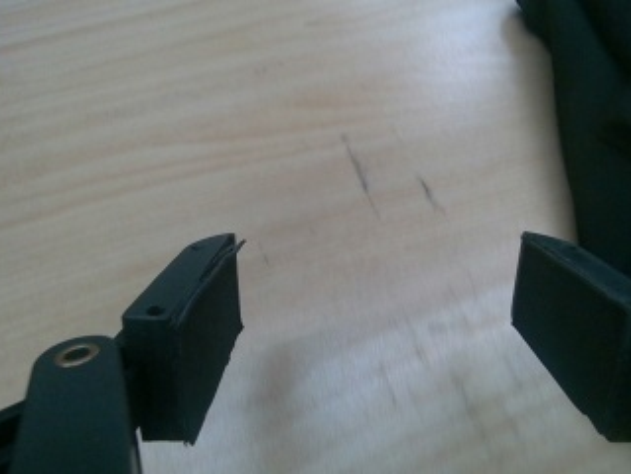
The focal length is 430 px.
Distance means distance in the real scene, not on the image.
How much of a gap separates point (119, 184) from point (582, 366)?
0.162m

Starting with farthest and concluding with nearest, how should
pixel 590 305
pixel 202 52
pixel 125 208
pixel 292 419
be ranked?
pixel 202 52
pixel 125 208
pixel 292 419
pixel 590 305

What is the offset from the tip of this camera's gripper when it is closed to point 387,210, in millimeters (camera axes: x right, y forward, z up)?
(12, 42, 16)

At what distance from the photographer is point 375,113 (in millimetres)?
180

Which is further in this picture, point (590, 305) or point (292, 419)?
point (292, 419)

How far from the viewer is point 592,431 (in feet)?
0.370

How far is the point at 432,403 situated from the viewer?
119 millimetres

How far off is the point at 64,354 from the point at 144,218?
3.88 inches

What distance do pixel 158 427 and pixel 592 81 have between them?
19.2 cm

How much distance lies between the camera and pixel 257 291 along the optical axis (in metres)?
0.141

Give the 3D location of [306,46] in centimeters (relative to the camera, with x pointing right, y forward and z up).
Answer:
(-0.4, 20.7, 9.2)

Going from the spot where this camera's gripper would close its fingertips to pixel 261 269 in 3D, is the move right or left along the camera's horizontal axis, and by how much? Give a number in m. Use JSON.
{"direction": "left", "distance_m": 0.033}

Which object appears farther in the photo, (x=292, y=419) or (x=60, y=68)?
(x=60, y=68)

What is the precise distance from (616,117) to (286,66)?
5.41 inches

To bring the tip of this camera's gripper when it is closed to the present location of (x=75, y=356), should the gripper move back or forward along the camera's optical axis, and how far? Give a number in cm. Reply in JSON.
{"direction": "back", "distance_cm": 4.6}

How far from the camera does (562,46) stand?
180 mm

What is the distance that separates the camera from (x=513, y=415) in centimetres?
11.6

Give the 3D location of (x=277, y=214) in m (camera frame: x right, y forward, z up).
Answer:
(-0.014, 0.156, 0.008)

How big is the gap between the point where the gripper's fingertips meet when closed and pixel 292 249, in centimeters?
4.2

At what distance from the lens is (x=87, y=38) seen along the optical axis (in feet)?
0.726

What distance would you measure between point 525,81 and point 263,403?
0.556 ft

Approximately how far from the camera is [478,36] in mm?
203

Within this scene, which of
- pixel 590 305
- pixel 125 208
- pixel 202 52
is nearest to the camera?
pixel 590 305

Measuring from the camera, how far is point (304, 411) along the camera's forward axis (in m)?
0.121

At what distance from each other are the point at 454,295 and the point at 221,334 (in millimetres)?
80

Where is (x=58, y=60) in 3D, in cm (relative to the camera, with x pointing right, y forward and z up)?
(-12.7, 21.3, 8.7)

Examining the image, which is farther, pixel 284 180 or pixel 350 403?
pixel 284 180
